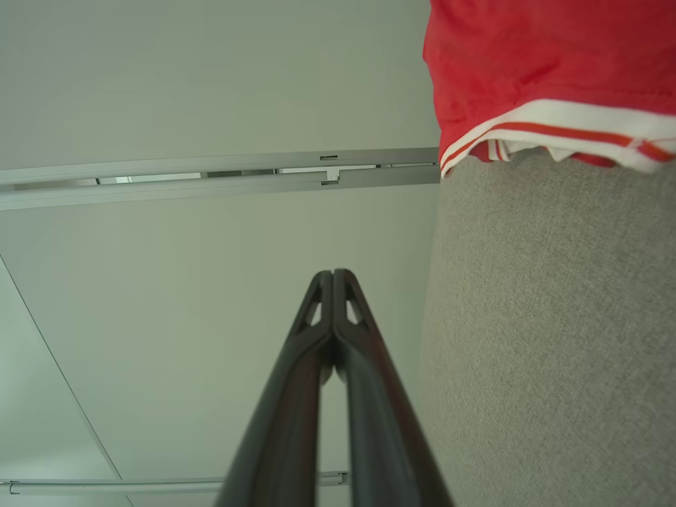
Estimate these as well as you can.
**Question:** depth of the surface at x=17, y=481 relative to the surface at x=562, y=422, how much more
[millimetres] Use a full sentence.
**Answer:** The extra depth of the surface at x=17, y=481 over the surface at x=562, y=422 is 711 millimetres.

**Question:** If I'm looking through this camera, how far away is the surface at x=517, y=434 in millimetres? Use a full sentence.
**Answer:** The camera's distance to the surface at x=517, y=434 comes out to 230 millimetres.

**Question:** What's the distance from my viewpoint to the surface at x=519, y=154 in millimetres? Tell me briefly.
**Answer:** The depth at the surface at x=519, y=154 is 213 millimetres.

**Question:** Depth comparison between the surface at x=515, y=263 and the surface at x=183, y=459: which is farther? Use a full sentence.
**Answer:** Of the surface at x=515, y=263 and the surface at x=183, y=459, the more remote from the camera is the surface at x=183, y=459.

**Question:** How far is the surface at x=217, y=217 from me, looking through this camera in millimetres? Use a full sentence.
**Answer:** The z-distance from the camera to the surface at x=217, y=217 is 594 millimetres.

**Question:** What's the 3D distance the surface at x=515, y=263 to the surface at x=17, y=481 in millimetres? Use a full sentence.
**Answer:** A straight line from the surface at x=515, y=263 to the surface at x=17, y=481 would be 1373 millimetres long.

